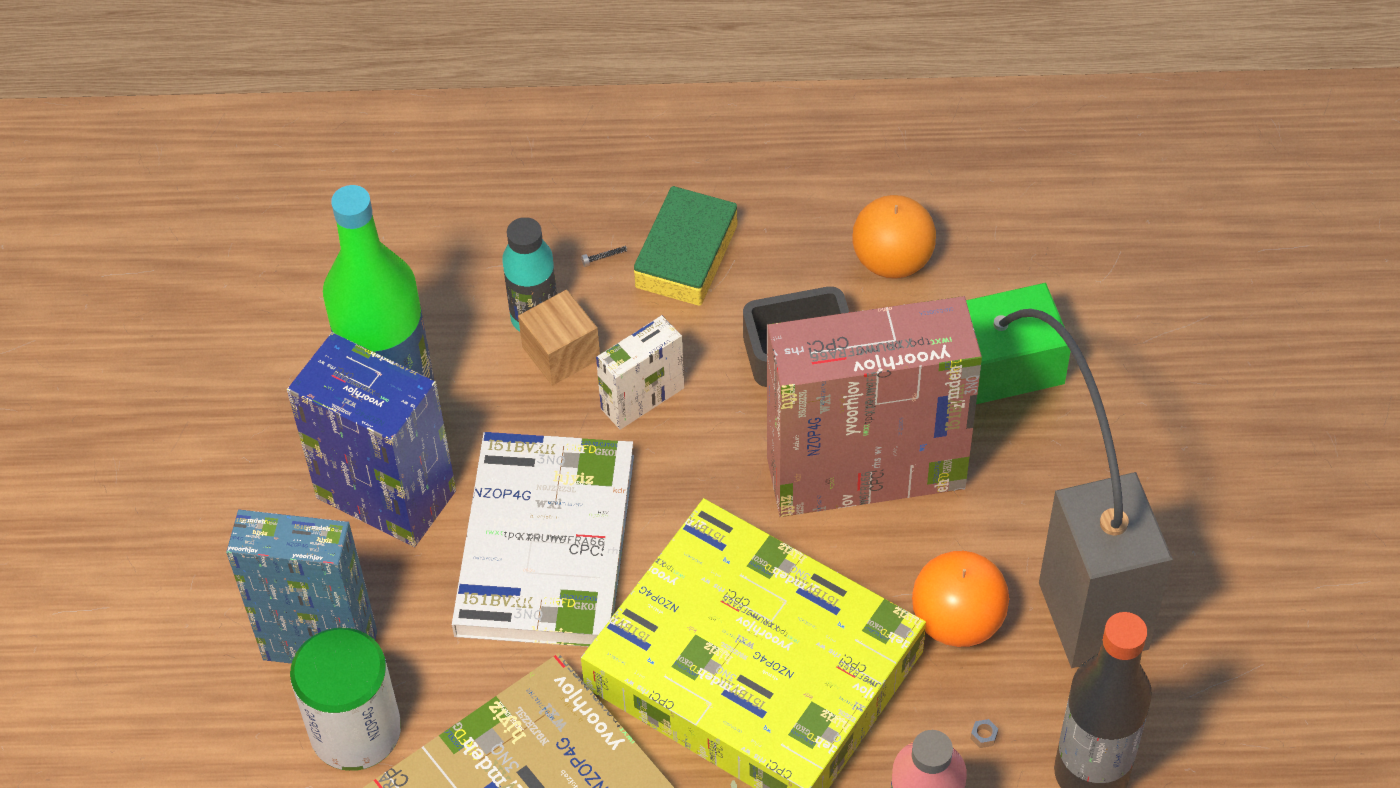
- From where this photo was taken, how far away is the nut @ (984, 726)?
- About 2.06 meters
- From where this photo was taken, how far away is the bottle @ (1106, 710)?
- About 1.90 meters
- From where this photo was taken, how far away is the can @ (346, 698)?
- About 1.97 meters
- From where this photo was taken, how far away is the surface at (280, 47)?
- About 3.42 meters
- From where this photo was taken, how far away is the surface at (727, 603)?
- About 2.07 meters
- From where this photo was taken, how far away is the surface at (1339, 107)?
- About 2.42 meters
